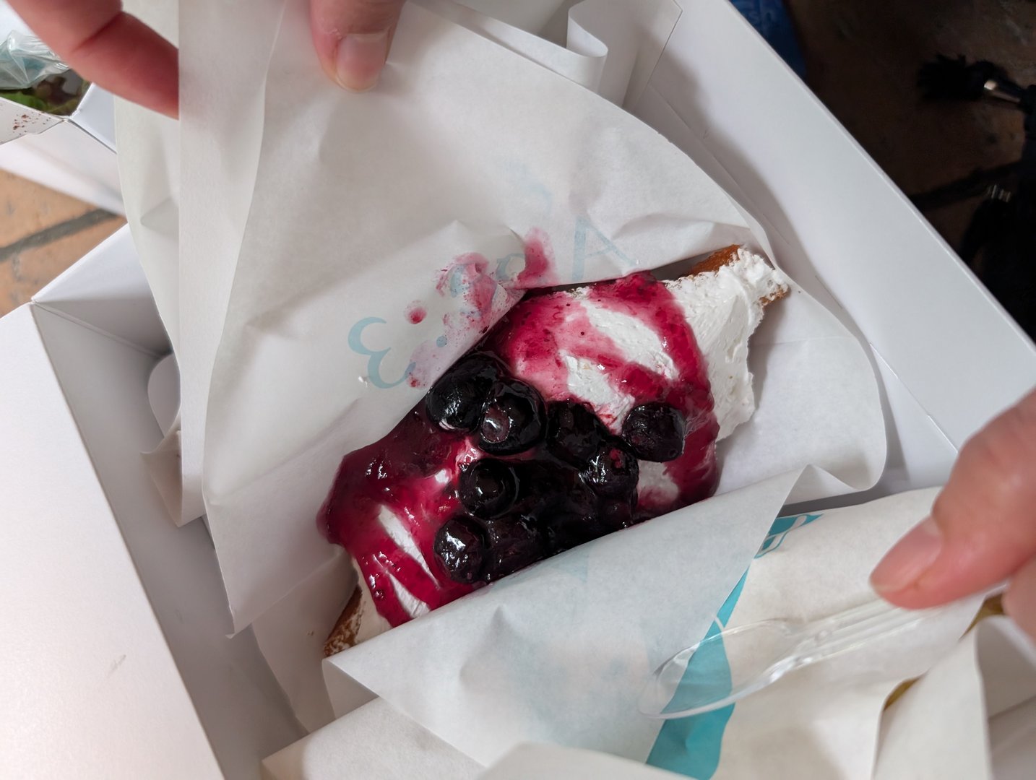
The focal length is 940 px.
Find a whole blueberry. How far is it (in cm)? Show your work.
Position in the image: (463, 391)
Endpoints: (438, 424), (491, 355)
Span in the image = sqrt((491 - 438)^2 + (424 - 355)^2) = 87 px
Physical span ≈ 1.8 cm
Depth = focal length * physical span / span in the image = 940 * 1.8 / 87 = 19.4 cm
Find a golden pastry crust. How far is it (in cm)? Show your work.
Position in the image: (355, 611)
Endpoints: (324, 648), (737, 248)
Span in the image = sqrt((737 - 324)^2 + (648 - 248)^2) = 575 px
Physical span ≈ 13.3 cm
Depth = focal length * physical span / span in the image = 940 * 13.3 / 575 = 21.7 cm
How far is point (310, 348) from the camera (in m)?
0.18
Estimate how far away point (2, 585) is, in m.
0.18
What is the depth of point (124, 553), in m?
0.18
